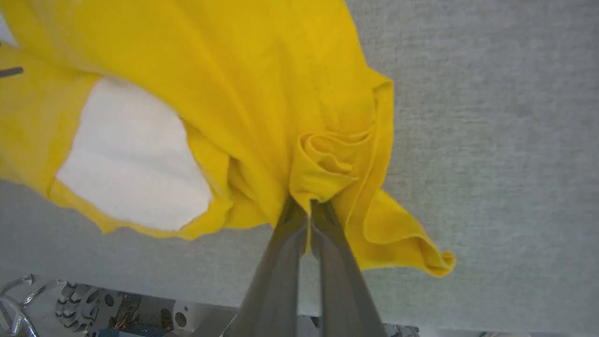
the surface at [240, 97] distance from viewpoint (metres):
0.084
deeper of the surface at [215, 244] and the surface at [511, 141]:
surface at [215, 244]
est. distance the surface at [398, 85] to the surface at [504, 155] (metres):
0.045
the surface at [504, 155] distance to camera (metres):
0.080
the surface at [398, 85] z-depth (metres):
0.081
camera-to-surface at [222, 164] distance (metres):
0.089
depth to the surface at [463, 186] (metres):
0.085
